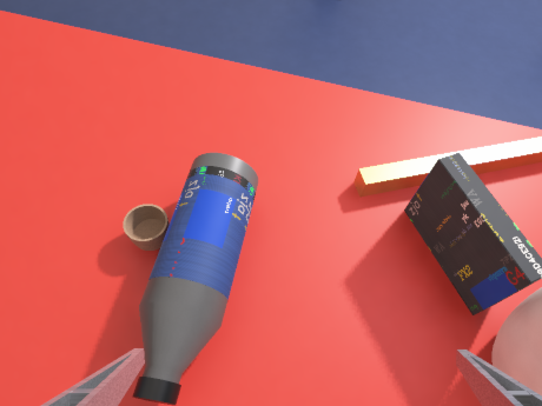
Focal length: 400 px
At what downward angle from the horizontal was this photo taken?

58 degrees.

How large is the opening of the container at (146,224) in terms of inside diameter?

3 cm.

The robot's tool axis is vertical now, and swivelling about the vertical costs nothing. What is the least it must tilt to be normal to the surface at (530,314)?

88 degrees.

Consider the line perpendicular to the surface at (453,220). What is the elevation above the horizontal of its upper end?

0 degrees.

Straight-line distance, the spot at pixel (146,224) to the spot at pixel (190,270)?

10 cm.

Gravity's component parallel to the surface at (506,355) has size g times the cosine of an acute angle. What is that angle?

10 degrees.

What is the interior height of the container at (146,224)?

2 cm.

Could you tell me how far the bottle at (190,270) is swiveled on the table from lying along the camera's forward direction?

7 degrees.

